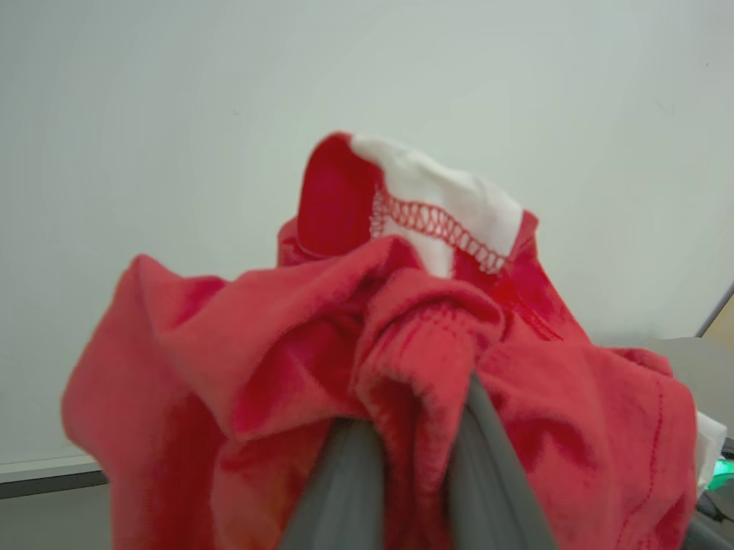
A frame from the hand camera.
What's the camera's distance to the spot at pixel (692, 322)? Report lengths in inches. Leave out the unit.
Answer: 48.7
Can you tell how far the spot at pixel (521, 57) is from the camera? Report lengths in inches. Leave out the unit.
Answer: 21.5
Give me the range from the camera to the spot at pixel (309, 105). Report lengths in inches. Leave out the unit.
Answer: 18.9
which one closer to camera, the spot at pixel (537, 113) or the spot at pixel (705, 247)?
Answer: spot at pixel (537, 113)
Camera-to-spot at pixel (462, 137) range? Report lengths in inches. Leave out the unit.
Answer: 22.7
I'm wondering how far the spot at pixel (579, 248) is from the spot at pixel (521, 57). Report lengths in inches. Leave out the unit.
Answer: 17.3
